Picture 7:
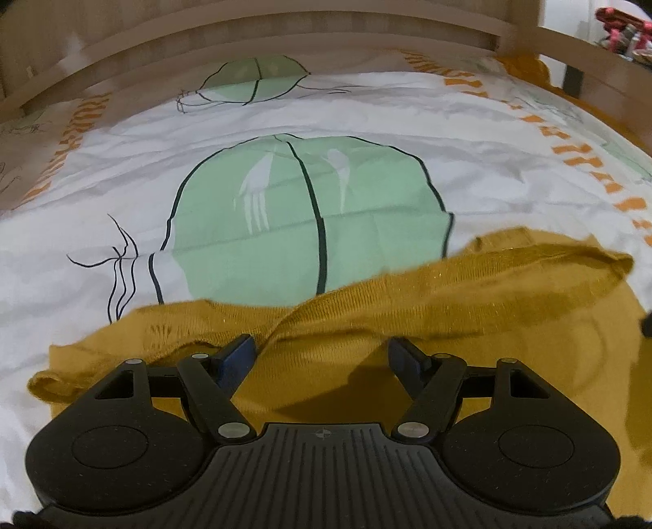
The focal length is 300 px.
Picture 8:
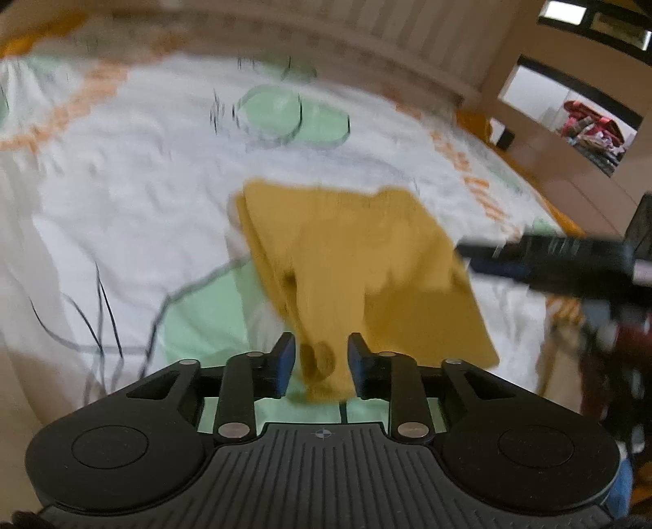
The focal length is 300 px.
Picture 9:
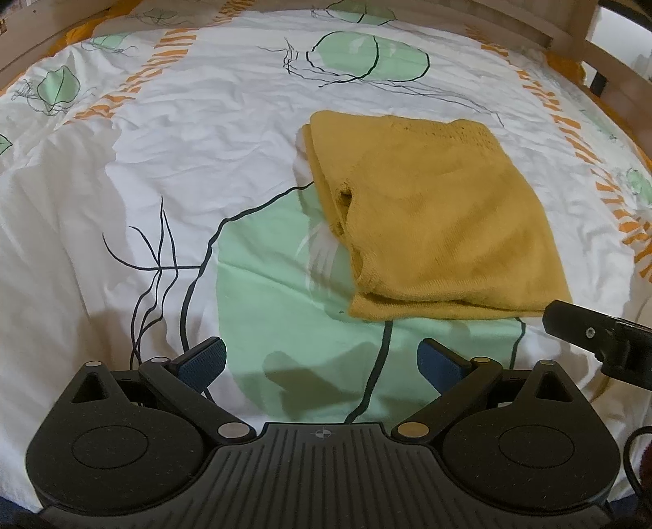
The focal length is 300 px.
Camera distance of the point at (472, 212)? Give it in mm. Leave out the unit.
205
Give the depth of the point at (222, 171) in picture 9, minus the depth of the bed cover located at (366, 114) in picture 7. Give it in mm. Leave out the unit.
-82
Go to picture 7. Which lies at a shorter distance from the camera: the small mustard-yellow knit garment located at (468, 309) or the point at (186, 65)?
small mustard-yellow knit garment located at (468, 309)
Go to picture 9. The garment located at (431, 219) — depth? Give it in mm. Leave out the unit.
199
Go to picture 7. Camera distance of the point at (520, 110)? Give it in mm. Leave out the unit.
356
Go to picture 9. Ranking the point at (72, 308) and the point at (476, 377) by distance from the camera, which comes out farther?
point at (72, 308)
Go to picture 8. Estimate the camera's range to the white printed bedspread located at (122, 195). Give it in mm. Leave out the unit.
239
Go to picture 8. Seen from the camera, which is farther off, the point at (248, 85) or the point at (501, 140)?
point at (501, 140)
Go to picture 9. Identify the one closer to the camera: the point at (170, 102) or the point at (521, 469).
point at (521, 469)
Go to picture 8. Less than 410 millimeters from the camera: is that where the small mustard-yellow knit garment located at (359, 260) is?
yes
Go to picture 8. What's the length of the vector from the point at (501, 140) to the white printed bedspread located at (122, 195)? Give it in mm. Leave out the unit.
1341
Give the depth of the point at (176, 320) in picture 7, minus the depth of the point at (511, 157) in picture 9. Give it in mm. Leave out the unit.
-135
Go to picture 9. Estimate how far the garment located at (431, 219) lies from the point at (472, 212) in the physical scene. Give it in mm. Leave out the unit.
38
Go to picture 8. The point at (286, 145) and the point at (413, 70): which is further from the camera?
point at (413, 70)
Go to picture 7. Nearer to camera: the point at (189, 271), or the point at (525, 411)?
point at (525, 411)
